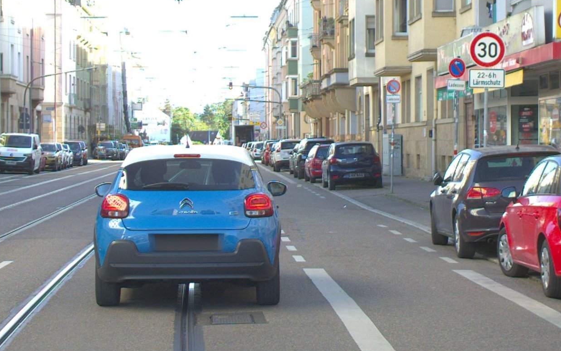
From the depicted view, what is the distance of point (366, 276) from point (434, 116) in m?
39.8

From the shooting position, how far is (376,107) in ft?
254

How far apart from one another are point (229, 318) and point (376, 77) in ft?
185

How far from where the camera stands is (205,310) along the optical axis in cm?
1390

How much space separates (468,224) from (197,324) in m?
8.24

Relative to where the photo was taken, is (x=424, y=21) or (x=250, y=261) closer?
(x=250, y=261)

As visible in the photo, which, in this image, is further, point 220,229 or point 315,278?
point 315,278

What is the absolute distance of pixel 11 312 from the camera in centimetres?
1378

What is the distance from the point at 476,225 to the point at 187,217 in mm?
7781

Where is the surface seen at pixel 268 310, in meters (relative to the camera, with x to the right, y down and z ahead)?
(-0.11, 1.20, 13.96)

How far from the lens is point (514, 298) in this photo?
50.4 feet

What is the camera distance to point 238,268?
1322cm

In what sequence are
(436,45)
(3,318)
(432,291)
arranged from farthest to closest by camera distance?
(436,45) → (432,291) → (3,318)

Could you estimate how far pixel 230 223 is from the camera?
13.3 metres

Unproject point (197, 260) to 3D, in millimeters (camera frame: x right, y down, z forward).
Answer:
(-707, 725, 13272)

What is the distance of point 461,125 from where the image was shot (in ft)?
162

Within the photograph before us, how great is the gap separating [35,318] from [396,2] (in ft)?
155

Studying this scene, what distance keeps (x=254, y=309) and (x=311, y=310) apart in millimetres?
563

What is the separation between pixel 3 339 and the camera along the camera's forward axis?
11.8 metres

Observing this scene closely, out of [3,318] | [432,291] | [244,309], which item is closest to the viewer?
[3,318]

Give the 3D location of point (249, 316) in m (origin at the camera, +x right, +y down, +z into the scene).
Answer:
(-0.28, 1.22, 13.54)

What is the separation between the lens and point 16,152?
73.3m

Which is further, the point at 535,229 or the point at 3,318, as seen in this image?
the point at 535,229
